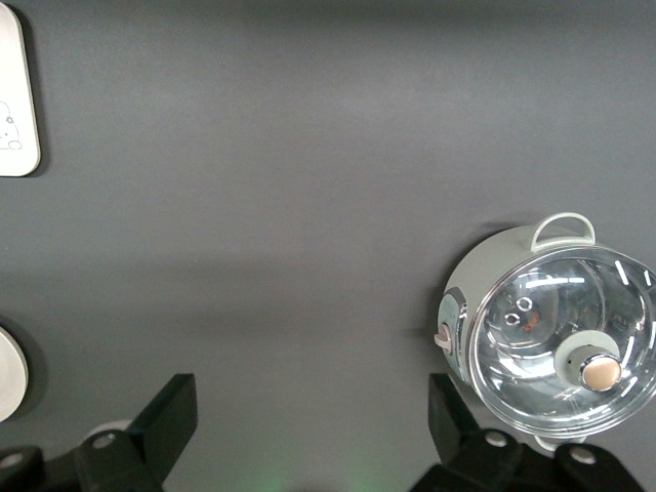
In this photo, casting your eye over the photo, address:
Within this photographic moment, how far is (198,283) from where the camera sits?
59.0cm

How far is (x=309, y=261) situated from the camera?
580 millimetres

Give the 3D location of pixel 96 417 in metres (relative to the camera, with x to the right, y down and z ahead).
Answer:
(-0.383, 0.279, 0.644)

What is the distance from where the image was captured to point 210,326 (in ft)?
1.987

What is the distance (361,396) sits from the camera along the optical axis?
2.067 ft

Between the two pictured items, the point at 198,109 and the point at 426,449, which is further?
the point at 426,449

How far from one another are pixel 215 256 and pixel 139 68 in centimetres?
27.3

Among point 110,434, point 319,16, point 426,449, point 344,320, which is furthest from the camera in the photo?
point 426,449

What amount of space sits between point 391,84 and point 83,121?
0.422 m

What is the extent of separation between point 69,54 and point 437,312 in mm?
622

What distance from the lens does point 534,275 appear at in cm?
48.0

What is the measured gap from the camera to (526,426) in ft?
1.601

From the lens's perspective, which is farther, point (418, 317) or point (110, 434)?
point (418, 317)

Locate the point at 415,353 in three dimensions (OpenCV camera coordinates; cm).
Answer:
(13.1, 16.3, 61.2)

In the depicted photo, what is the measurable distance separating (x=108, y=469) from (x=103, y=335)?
1.976 ft

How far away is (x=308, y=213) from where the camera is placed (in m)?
0.564

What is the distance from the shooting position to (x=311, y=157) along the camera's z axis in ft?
1.793

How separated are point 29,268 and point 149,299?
184 millimetres

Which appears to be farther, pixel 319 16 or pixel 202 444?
pixel 202 444

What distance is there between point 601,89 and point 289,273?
491 mm

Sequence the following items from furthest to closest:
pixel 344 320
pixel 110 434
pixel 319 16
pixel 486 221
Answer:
pixel 344 320
pixel 486 221
pixel 319 16
pixel 110 434

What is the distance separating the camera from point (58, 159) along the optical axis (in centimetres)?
55.2

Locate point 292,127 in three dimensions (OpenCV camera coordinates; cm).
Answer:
(-5.2, -16.3, 53.8)
